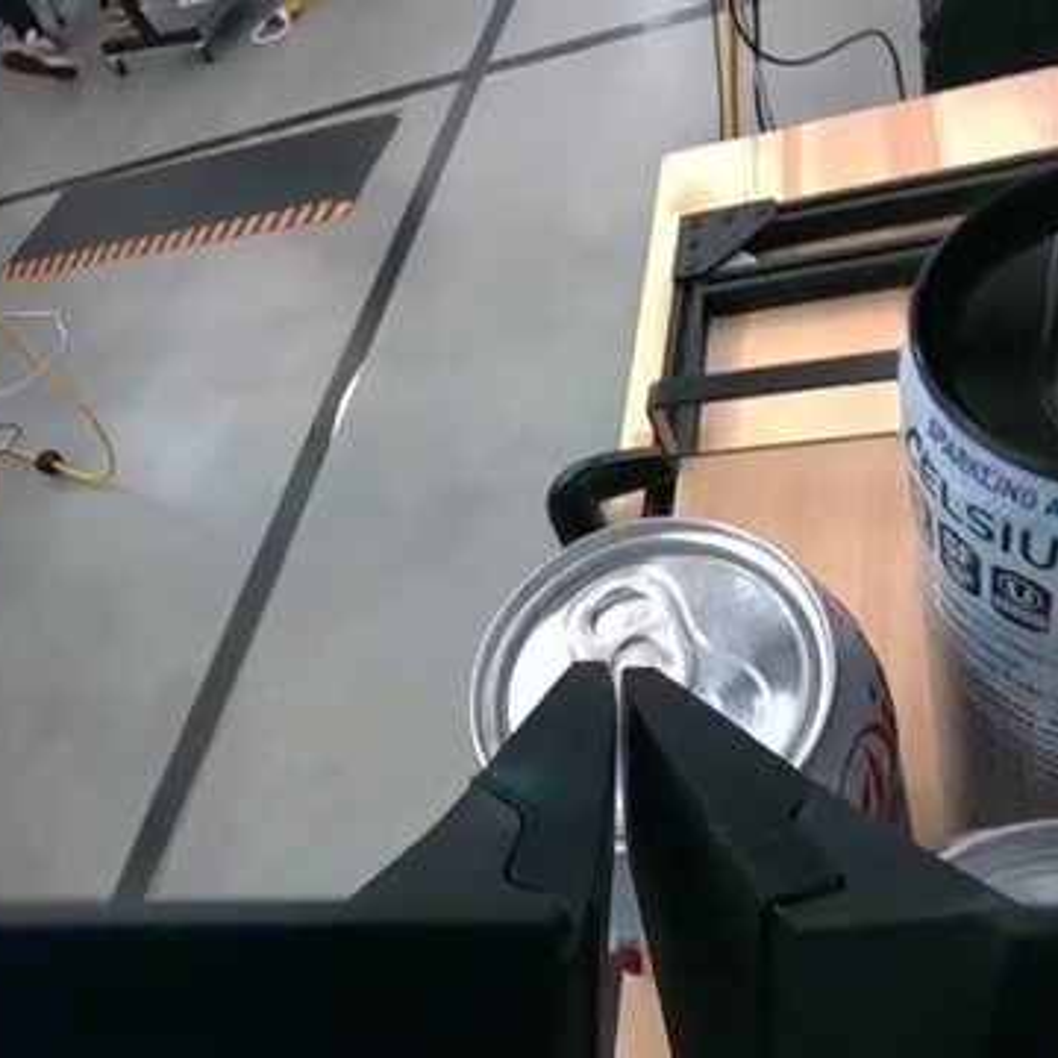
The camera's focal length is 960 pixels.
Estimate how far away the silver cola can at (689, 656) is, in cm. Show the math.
True size ≈ 5.8 cm
Edge pixels: (493, 628), (886, 686)
Size in pixels = √((886 - 493)² + (686 - 628)²) = 397 px
Distance = focal length × true size / size in pixels = 960 × 5.8 / 397 = 14.0 cm
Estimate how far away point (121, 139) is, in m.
3.362
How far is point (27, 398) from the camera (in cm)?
254.9
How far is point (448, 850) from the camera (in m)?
0.063
